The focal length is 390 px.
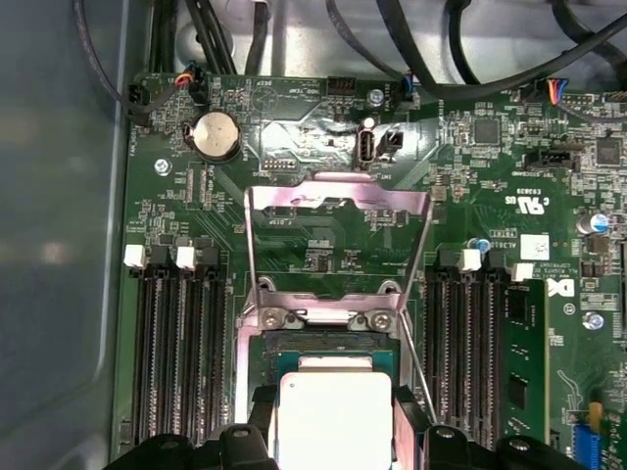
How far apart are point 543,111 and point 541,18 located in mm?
57

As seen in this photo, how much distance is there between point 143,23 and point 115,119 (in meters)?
0.057

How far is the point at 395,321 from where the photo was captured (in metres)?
0.167

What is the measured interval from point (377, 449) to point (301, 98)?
149 mm

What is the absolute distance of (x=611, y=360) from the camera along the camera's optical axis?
17.3cm

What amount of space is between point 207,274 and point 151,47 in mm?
119

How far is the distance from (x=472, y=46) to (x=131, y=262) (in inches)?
7.48

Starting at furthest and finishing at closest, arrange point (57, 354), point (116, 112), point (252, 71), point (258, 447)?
1. point (252, 71)
2. point (116, 112)
3. point (57, 354)
4. point (258, 447)

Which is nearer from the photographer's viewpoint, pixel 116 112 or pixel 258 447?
pixel 258 447

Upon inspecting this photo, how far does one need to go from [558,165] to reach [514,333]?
0.080 meters

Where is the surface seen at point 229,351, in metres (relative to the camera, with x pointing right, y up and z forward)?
(-0.035, -0.048, 0.167)

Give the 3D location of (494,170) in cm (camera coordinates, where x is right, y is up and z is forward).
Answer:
(8.4, 3.1, 17.7)

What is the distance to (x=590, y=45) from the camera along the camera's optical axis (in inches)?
6.56

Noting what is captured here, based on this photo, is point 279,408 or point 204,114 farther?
point 204,114

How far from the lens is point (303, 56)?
192 millimetres

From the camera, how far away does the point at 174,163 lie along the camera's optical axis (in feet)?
0.568

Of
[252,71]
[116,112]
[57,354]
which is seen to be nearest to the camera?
[57,354]

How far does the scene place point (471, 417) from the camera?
0.167 metres

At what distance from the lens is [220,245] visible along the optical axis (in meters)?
0.171

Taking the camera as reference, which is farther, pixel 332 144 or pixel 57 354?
pixel 332 144

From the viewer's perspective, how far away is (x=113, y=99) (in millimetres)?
163

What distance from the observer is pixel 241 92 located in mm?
176

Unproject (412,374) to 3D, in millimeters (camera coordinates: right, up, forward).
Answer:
(44, -59, 168)
